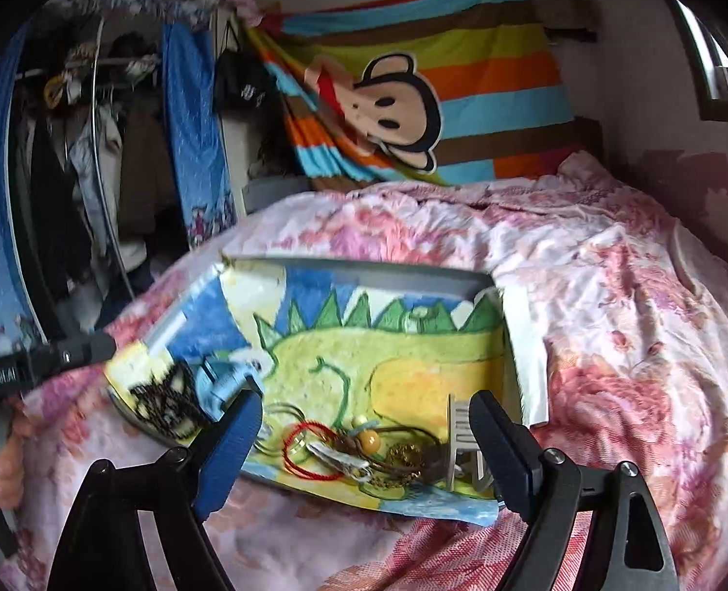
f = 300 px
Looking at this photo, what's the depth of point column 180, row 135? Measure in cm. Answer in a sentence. Point column 180, row 135 is at a depth of 85.2 centimeters.
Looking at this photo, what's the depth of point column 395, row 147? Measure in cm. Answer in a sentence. Point column 395, row 147 is at a depth of 131.7 centimeters.
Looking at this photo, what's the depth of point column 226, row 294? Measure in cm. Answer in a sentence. Point column 226, row 294 is at a depth of 35.6 centimeters.
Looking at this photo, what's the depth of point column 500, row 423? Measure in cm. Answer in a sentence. Point column 500, row 423 is at a depth of 8.1 centimeters.
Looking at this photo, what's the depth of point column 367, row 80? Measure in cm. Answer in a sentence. Point column 367, row 80 is at a depth of 121.4 centimeters.
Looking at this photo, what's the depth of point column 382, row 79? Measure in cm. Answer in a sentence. Point column 382, row 79 is at a depth of 120.2 centimeters.
